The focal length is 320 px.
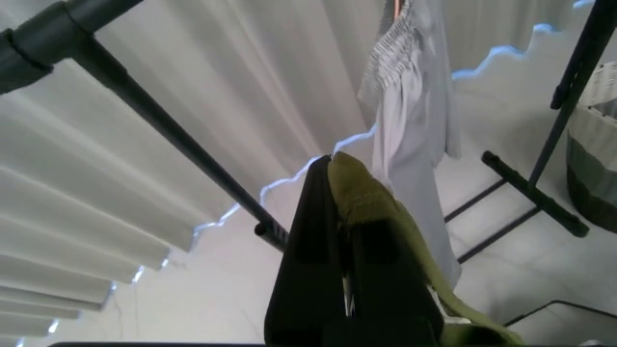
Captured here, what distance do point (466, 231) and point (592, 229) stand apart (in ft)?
1.199

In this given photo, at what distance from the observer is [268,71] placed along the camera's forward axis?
1.069 m

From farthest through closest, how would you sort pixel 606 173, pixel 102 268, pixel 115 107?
pixel 102 268, pixel 115 107, pixel 606 173

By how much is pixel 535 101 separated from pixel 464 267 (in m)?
0.775

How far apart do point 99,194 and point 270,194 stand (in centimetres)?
70.1

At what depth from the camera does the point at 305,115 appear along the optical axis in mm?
1258

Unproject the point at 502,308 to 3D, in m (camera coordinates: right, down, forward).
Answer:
(0.613, 0.417, 0.969)

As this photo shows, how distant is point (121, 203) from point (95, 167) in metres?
0.189

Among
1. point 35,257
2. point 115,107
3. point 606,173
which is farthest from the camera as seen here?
point 35,257

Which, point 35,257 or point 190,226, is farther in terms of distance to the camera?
point 190,226

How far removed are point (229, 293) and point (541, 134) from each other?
1.408 meters

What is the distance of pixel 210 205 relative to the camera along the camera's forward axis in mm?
1451

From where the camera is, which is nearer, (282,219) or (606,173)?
(606,173)

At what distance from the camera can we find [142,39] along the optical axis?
0.854 metres

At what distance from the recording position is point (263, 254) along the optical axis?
1365mm

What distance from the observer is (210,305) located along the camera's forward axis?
4.368ft

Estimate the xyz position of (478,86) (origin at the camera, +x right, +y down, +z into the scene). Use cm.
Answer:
(78.7, -41.1, 141.9)

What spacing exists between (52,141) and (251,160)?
2.241ft

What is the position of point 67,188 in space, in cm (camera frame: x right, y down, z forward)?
(-79.7, 4.1, 102.6)

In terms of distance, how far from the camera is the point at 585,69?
652 millimetres

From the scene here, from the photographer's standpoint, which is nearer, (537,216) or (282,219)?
(537,216)

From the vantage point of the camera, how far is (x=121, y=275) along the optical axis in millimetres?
1482

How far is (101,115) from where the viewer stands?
946mm
